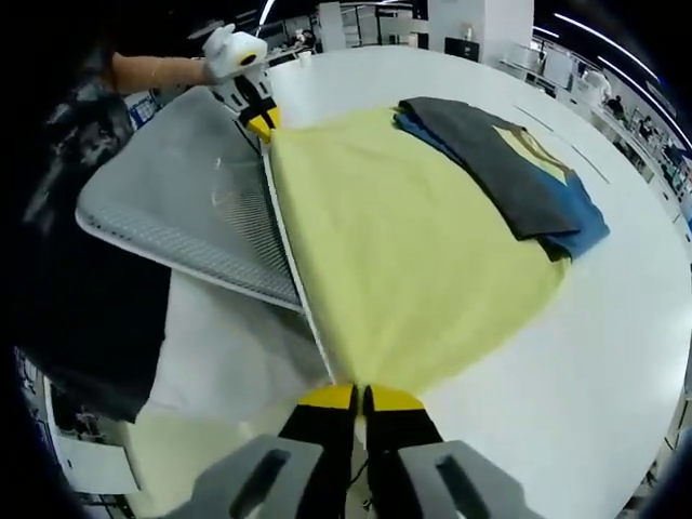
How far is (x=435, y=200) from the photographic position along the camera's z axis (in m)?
0.178

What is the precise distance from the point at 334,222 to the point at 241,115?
0.238 metres

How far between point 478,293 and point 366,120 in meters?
0.260

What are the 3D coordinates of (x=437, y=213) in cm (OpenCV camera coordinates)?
(6.5, -5.3, 17.1)

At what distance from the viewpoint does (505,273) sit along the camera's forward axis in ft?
0.478

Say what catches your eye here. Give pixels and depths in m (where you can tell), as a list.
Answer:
- yellow garment (410, 250): 0.154 m
- table (606, 357)

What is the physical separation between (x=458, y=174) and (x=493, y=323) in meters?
0.149

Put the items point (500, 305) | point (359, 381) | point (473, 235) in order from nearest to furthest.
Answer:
point (359, 381) < point (500, 305) < point (473, 235)

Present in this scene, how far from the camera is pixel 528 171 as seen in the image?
20.0 cm

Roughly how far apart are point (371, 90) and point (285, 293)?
18.40 inches

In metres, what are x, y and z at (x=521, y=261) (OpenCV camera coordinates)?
(0.134, -0.015, 0.151)

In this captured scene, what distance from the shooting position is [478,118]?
0.856ft

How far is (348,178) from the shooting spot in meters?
0.188

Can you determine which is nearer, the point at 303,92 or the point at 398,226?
the point at 398,226

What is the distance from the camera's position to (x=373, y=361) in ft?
0.387

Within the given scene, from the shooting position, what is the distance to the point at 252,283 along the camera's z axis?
14.2cm

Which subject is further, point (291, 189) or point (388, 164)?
point (388, 164)

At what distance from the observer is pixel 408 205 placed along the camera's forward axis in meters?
0.174
